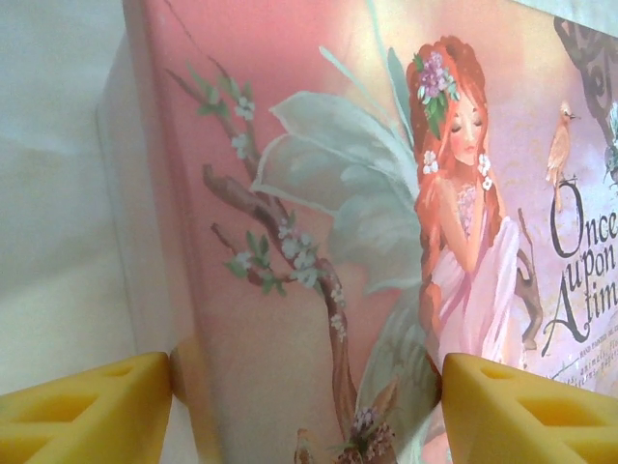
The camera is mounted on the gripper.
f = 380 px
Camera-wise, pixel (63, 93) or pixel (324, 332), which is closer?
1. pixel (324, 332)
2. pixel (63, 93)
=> 1.
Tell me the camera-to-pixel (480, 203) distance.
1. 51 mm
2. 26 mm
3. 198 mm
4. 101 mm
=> 4.
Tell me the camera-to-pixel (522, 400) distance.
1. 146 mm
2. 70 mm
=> 2.
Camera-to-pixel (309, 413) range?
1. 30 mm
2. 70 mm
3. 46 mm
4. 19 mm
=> 2.
